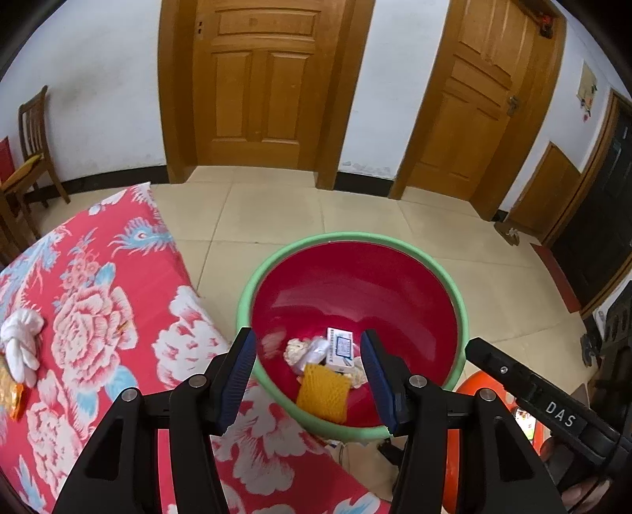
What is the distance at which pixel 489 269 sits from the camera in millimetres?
1181

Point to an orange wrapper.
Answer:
[14,395]

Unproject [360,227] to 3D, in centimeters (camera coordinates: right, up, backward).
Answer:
(25.2, 21.7, -119.3)

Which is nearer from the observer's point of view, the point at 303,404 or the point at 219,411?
the point at 219,411

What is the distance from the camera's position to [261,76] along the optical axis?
3.261 feet

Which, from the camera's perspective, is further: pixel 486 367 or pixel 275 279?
pixel 275 279

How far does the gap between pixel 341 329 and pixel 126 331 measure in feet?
1.227

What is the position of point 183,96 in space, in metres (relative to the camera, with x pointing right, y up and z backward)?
(-0.690, 0.945, -0.938)

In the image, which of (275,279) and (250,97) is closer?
(275,279)

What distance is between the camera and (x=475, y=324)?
0.908m

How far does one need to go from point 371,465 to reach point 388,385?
0.658m

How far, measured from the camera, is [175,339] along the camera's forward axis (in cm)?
17.1

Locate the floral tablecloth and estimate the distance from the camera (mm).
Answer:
(103, 301), 175 mm

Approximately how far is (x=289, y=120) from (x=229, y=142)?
0.387m

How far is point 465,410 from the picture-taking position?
0.061 metres

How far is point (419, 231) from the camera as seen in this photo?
1269mm

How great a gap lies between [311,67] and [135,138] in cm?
106.5

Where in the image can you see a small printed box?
(341,350)

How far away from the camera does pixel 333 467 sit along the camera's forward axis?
0.128 m

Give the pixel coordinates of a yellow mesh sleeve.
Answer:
(324, 392)

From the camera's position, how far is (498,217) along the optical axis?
1.561 m

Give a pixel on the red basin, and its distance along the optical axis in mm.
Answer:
(356,285), 368 mm

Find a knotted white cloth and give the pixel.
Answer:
(22,344)
